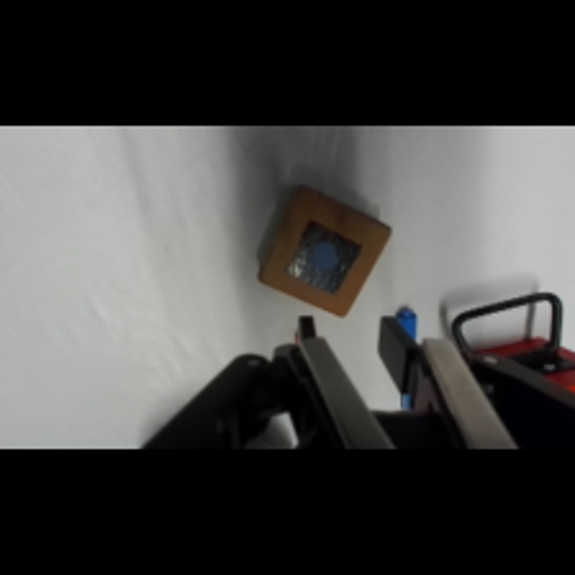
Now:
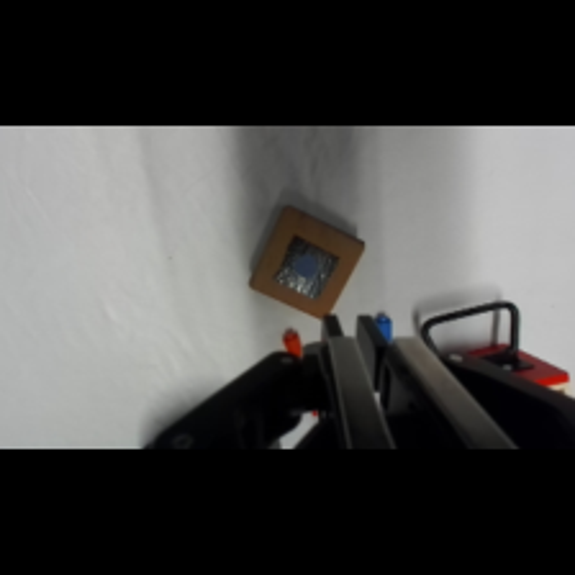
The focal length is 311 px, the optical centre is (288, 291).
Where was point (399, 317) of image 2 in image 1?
[424, 311]
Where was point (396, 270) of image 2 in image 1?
[423, 259]
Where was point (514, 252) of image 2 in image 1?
[556, 237]
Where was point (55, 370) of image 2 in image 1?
[42, 375]
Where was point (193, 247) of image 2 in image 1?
[193, 236]
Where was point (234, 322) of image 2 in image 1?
[241, 319]
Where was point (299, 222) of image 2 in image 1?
[315, 205]
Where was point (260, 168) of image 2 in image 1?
[268, 142]
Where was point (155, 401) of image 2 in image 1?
[155, 406]
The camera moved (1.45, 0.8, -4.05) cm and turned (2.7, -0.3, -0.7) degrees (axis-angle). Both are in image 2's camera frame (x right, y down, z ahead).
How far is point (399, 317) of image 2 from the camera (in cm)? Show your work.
In image 1: (424, 311)
Lens distortion: small
Without the rotation = (424, 311) rotated by (-2.7, 0.3, 0.7) degrees = (426, 328)
Parallax in x = 426 - 399 = 27 px
Pixels from centre = 426 - 288 = 138 px
Depth = (focal length × move right - pixels from centre × move ahead) / parallax = (311 × 1.45 - 138 × (-4.05)) / 27 = (450.95 - (-558.9)) / 27 = 1009.85 / 27 = 37.4 cm
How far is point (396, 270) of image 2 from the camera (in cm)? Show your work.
In image 1: (423, 259)
Lens distortion: small
Without the rotation = (423, 259) rotated by (-2.7, 0.3, 0.7) degrees = (425, 275)
Parallax in x = 425 - 396 = 29 px
Pixels from centre = 425 - 288 = 137 px
Depth = (focal length × move right - pixels from centre × move ahead) / parallax = (311 × 1.45 - 137 × (-4.05)) / 29 = (450.95 - (-554.85)) / 29 = 1005.8 / 29 = 34.7 cm
